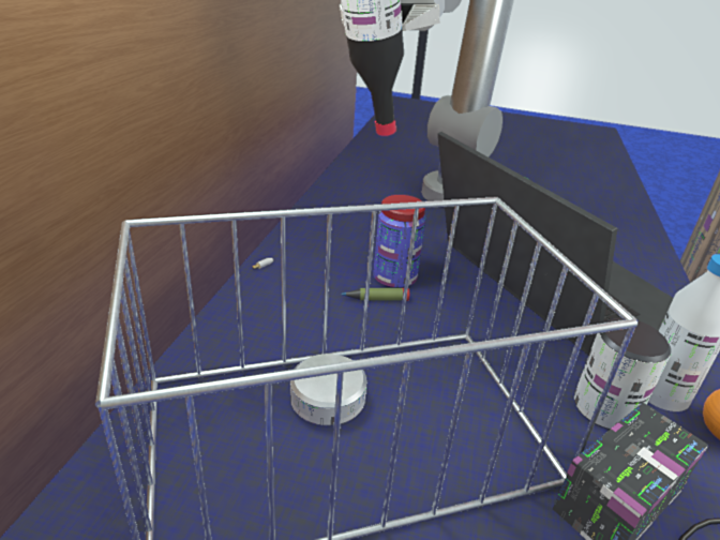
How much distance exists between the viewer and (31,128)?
1.877 feet

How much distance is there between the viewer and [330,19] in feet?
4.689

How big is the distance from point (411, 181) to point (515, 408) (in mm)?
668

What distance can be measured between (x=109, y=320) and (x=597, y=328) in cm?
36.7

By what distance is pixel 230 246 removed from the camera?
1.101m

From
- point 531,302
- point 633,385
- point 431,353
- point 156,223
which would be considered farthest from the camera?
point 531,302

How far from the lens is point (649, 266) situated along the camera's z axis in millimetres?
943

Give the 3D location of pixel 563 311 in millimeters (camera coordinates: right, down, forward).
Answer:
(275, 56, 733)

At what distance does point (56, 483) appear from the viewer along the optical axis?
0.518 metres

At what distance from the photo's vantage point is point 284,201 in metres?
1.355

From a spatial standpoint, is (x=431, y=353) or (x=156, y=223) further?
(x=156, y=223)

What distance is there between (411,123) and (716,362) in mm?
1035

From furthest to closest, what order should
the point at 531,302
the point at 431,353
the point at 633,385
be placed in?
the point at 531,302 → the point at 633,385 → the point at 431,353

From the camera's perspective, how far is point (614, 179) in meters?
1.288

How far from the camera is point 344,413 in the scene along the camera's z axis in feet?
1.925

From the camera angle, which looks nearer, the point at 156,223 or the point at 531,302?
the point at 156,223

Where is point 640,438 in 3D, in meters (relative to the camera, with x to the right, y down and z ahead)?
(0.266, 0.160, 0.512)

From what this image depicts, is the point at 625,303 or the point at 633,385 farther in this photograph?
the point at 625,303

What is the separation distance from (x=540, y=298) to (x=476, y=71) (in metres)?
0.446

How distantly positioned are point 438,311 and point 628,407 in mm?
240

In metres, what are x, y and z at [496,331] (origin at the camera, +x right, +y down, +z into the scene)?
(0.190, 0.086, 0.757)

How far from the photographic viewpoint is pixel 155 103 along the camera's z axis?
2.523 feet

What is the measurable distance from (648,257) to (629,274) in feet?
0.372
